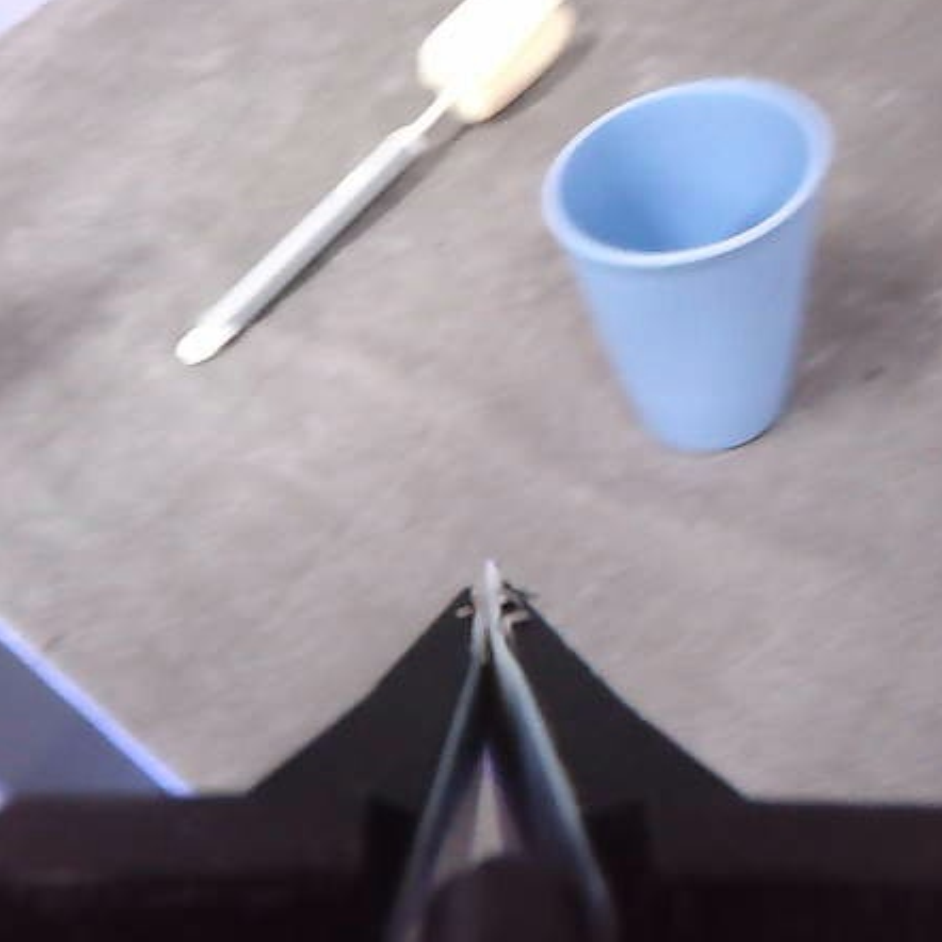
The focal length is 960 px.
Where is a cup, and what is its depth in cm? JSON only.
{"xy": [683, 197], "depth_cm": 33.8}
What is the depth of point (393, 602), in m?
0.350
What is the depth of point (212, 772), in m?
0.327
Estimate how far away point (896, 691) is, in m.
0.284
